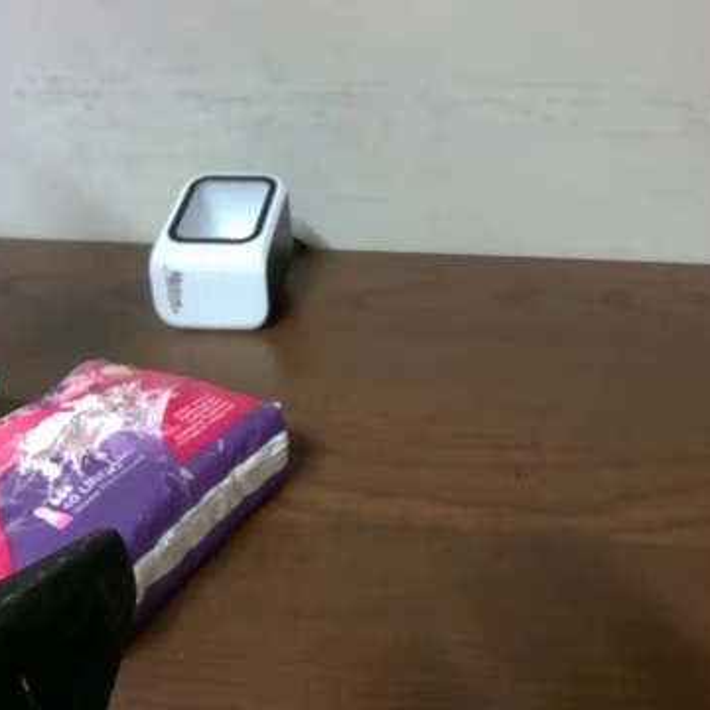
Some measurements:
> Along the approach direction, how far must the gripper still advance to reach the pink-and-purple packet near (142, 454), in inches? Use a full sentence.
Measured along the approach axis, the fingertips are short of the pink-and-purple packet by 6.2 inches.
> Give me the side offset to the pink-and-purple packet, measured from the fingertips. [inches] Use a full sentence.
For the fingers to line up with the pink-and-purple packet, the hand should shift 5.2 inches left.
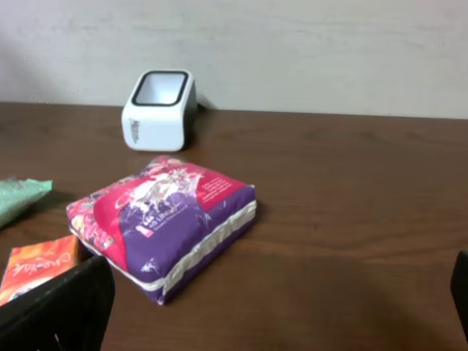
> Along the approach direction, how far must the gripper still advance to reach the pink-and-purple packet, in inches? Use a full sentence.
Measured along the approach axis, the fingertips are short of the pink-and-purple packet by 6.0 inches.
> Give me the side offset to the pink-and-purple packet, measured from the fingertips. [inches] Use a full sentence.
For the fingers to line up with the pink-and-purple packet, the hand should shift 3.8 inches left.
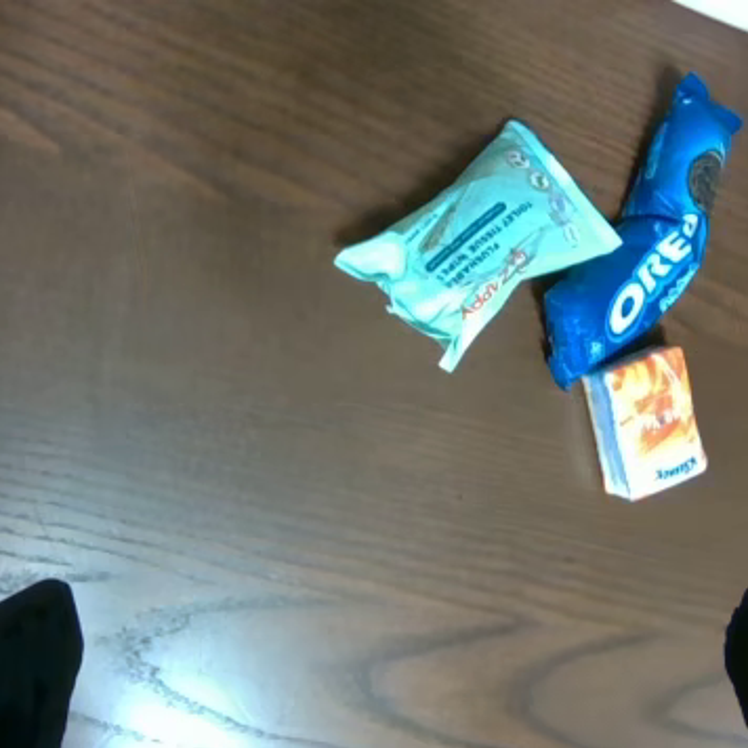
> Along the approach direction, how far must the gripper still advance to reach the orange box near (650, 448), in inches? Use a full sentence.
Measured along the approach axis, the fingertips are short of the orange box by 9.5 inches.
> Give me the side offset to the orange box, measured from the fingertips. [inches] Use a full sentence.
For the fingers to line up with the orange box, the hand should shift 5.2 inches right.
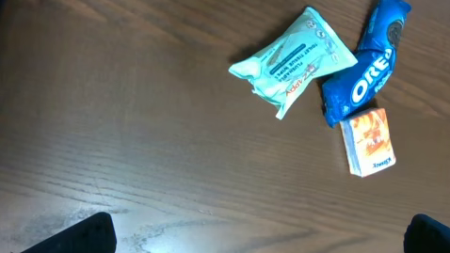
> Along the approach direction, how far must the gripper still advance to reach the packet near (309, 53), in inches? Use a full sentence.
Measured along the approach axis, the fingertips are short of the packet near (309, 53) by 9.8 inches.
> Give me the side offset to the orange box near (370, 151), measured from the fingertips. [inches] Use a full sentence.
For the fingers to line up with the orange box, the hand should shift 5.2 inches right.
